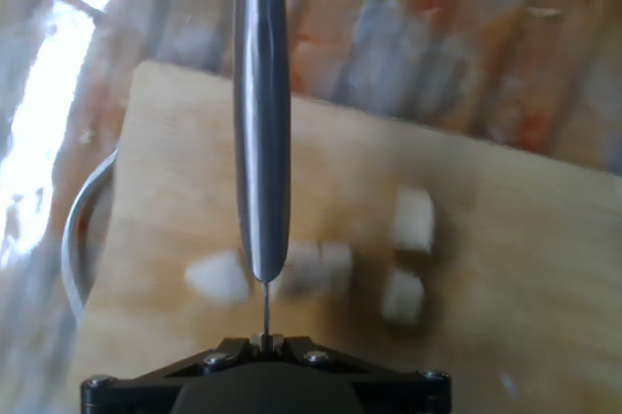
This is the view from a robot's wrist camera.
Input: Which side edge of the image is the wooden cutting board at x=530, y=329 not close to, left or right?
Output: Left
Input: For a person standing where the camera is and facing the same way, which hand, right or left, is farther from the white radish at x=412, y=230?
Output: Left
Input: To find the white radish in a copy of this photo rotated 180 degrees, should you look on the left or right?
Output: Left
